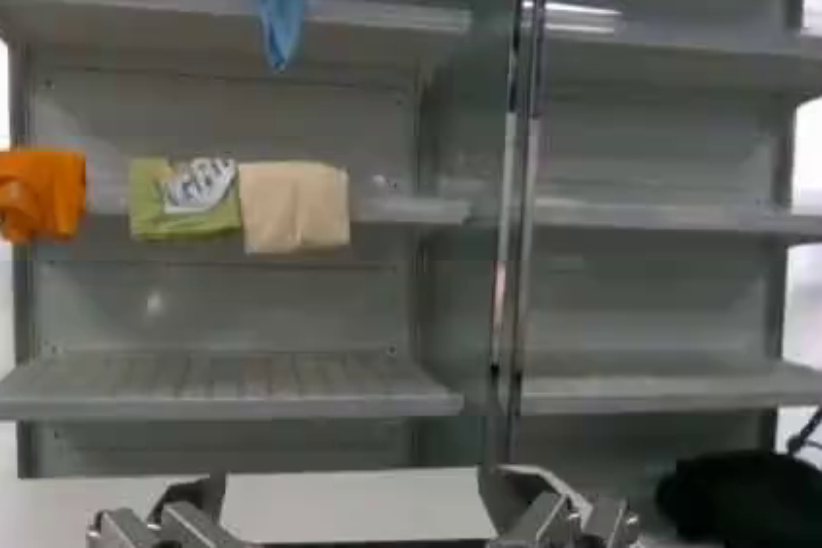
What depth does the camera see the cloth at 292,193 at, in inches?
Approx. 44.7 inches.
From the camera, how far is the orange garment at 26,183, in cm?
Approx. 106.2 centimetres.
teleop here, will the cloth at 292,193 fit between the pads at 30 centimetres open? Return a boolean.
True
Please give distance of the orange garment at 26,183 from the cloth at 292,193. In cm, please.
Approx. 44.3 centimetres.
